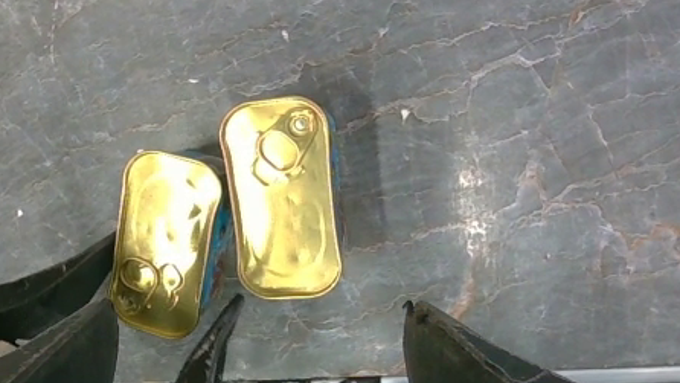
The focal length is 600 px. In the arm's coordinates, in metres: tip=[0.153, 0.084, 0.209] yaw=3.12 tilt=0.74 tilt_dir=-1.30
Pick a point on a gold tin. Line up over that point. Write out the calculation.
Gold tin: at (276, 142)
Going straight down, the gripper lands at: (337, 231)
Error right in the picture ≈ -0.031 m
Error up in the picture ≈ 0.043 m
Picture right, in the arm's axes = (cos(yaw), sin(yaw)) = (cos(3.12), sin(3.12)) = (-1.000, 0.022)
Picture up, in the arm's axes = (-sin(yaw), cos(yaw)) = (-0.022, -1.000)
Move = error right × picture right + error up × picture up = -0.031 × (-1.000, 0.022) + 0.043 × (-0.022, -1.000) = (0.030, -0.044) m
Target = tip + move = (0.153, 0.084) + (0.030, -0.044) = (0.183, 0.040) m
Length of the move = √(0.030² + (-0.044)²) = 0.053 m
Lined up before moving (within 0.02 m)? 0.053 ≥ 0.02, so no
